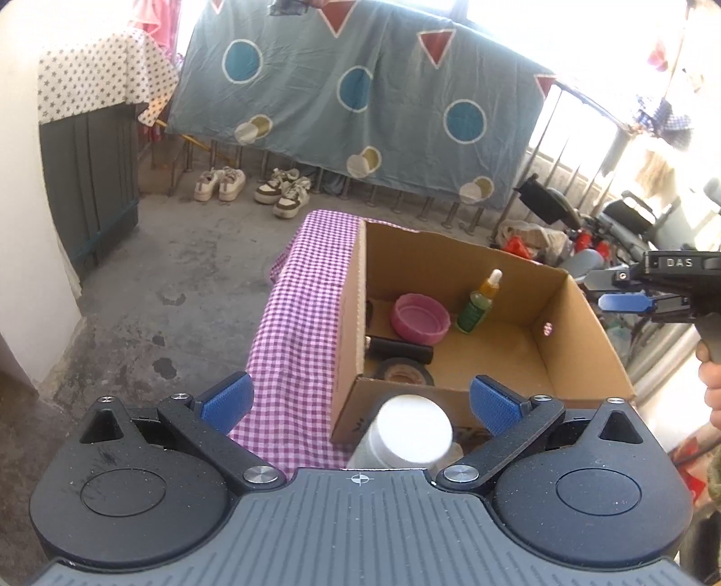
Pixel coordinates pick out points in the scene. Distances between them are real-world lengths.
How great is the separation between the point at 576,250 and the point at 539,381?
1304mm

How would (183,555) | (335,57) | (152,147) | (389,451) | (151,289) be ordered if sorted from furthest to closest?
(152,147)
(335,57)
(151,289)
(389,451)
(183,555)

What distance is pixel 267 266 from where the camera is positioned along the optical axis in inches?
44.28

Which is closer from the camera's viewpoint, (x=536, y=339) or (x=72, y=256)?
(x=536, y=339)

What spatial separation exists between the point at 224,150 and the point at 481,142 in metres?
1.226

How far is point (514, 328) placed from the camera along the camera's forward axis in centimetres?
45.2

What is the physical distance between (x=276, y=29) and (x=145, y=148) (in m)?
0.855

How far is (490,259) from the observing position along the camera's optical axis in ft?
1.276

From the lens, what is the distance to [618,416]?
0.072 metres

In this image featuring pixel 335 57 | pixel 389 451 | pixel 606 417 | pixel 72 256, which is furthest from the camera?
pixel 335 57

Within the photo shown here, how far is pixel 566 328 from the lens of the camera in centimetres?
38.5

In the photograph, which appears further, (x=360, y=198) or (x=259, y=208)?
(x=360, y=198)

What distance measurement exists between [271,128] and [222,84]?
0.325 meters

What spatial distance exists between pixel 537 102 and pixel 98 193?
176.2 centimetres

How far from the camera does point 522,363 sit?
1.326ft

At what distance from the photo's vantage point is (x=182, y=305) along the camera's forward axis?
89.7 centimetres

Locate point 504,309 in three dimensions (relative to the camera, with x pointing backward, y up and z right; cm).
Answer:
(-43.5, -1.6, 19.5)

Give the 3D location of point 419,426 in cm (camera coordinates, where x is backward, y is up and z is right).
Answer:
(-19.8, -8.0, 3.5)

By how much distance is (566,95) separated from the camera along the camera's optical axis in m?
1.191

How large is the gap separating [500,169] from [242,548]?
66.69 inches

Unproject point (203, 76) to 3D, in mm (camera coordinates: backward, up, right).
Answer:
(-1162, 992, -716)

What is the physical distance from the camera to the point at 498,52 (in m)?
1.091

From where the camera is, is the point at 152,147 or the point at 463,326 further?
the point at 152,147
